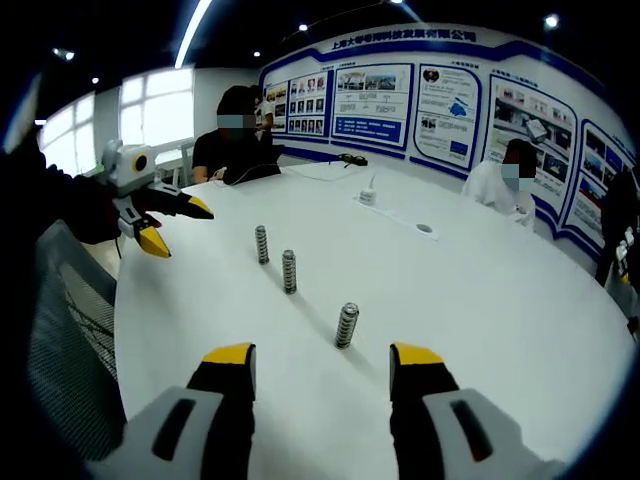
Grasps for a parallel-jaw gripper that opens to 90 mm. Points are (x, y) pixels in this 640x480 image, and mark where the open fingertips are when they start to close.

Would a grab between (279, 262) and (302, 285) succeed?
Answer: Yes

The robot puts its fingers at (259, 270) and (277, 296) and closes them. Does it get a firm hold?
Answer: No

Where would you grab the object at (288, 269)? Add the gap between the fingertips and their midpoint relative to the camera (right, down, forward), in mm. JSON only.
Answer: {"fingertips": [[281, 261], [299, 287]], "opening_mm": 53, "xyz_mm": [-40, 32, 245]}

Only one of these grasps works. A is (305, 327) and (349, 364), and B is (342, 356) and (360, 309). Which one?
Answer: B

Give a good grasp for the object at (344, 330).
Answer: [[327, 331], [362, 325]]

